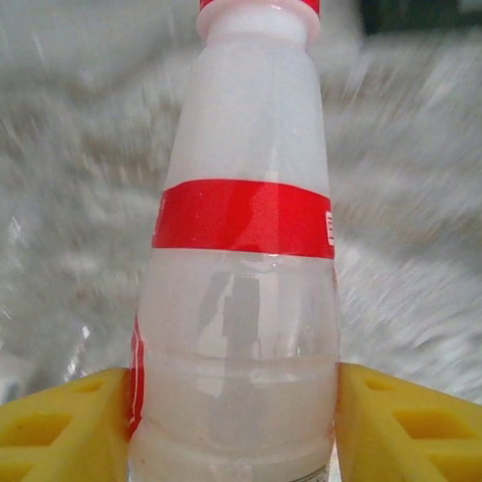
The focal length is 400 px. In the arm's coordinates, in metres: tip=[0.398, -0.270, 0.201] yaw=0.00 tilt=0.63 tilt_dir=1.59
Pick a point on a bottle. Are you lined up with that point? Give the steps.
Bottle: pixel (240, 301)
Spot straight below the gripper: (230, 389)
Gap right in the picture ≈ 0.003 m
Gap up in the picture ≈ 0.020 m
Picture right, in the arm's axes = (cos(yaw), sin(yaw)) = (cos(0.00), sin(0.00)) = (1.000, 0.000)
Picture up, in the arm's axes = (-sin(yaw), cos(yaw)) = (0.000, 1.000)
Move = gap right × picture right + gap up × picture up = 0.003 × (1.000, 0.000) + 0.020 × (0.000, 1.000) = (0.003, 0.020) m
Target = tip + move = (0.398, -0.270) + (0.003, 0.020) = (0.401, -0.250) m
Length of the move = √(0.003² + 0.020²) = 0.02022 m
Lined up (within 0.02 m)? 0.02022 ≥ 0.02, so no
